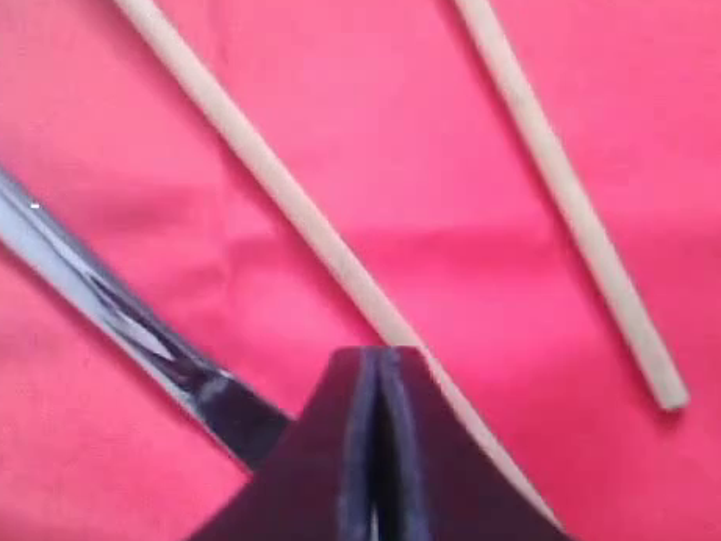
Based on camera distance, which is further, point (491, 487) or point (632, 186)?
point (632, 186)

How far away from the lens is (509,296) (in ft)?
0.588

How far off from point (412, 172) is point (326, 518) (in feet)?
0.367

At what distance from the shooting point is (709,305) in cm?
18.8

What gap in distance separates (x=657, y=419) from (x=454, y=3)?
0.359ft

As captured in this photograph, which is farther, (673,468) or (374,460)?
(673,468)

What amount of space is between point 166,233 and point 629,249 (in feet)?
0.353

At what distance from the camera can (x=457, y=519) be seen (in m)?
0.075

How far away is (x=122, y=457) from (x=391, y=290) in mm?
66

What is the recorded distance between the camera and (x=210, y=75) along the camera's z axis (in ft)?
0.547

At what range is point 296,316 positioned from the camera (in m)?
0.171

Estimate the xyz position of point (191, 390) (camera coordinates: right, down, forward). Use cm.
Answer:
(-3.6, 2.5, 16.7)

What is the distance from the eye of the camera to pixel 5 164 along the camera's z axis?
161mm

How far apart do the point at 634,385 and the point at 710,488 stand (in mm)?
30

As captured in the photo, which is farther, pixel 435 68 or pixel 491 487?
pixel 435 68

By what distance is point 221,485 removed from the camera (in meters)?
0.169

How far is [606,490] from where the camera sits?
18.3 cm

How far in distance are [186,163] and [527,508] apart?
0.115 m

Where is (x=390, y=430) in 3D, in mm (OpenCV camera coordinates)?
(4, 19, 94)

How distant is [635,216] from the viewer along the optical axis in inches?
7.26

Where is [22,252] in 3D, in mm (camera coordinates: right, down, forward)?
(-69, -4, 161)
